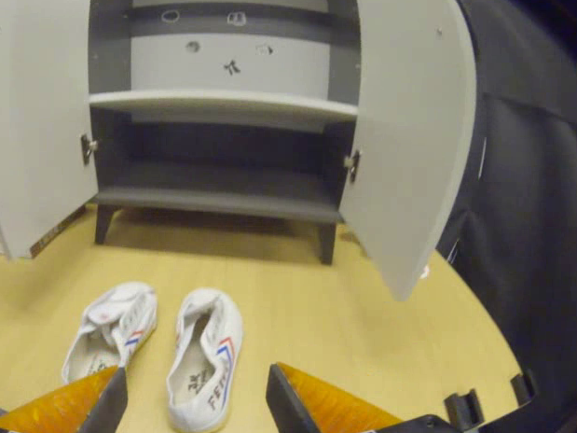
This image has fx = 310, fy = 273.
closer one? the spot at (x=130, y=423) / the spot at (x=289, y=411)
The spot at (x=289, y=411)

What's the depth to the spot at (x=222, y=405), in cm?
23.0 centimeters

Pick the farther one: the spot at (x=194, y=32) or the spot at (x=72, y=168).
The spot at (x=194, y=32)

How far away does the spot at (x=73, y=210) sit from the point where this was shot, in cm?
37.9 centimeters

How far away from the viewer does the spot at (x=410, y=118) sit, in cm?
33.0 centimeters

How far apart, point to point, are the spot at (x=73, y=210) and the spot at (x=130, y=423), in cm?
36.7 centimeters

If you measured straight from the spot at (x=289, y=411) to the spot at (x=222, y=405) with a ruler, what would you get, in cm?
18.4 centimeters

